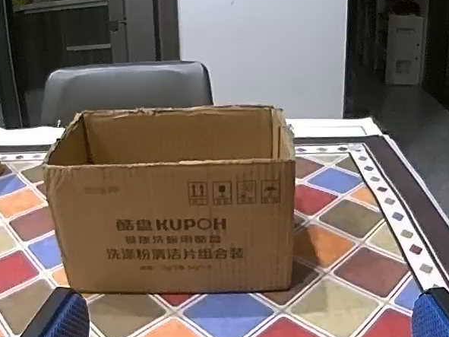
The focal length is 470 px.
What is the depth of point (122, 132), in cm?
52.9
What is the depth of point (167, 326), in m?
0.417
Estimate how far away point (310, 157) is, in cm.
75.7
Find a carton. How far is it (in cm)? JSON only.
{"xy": [172, 222], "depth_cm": 41.7}
